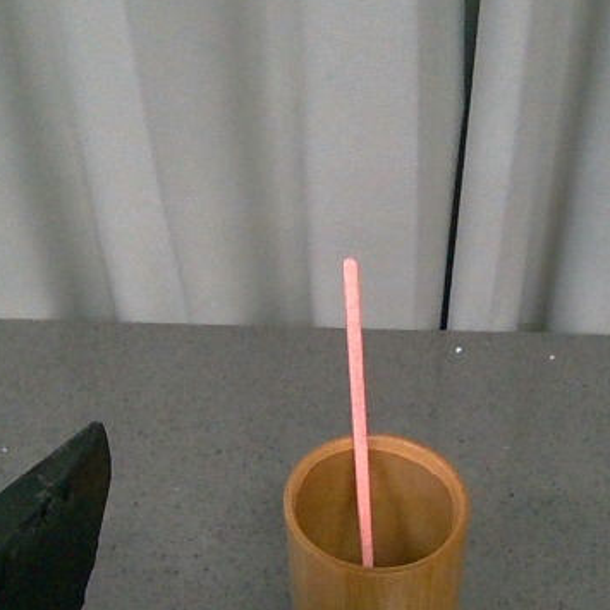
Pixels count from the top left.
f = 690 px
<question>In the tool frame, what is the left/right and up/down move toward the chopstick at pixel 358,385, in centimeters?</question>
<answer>Right 0.8 cm, down 12.5 cm.</answer>
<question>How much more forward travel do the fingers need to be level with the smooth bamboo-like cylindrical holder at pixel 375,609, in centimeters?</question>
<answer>9.7 cm.</answer>
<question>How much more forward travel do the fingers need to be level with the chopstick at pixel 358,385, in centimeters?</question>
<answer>17.4 cm.</answer>
